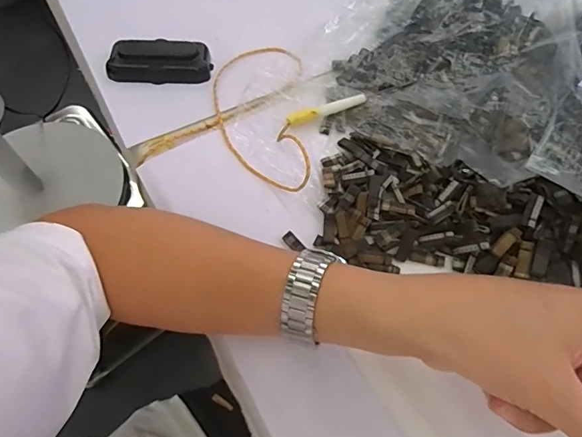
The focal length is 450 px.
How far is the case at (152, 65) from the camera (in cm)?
47.7
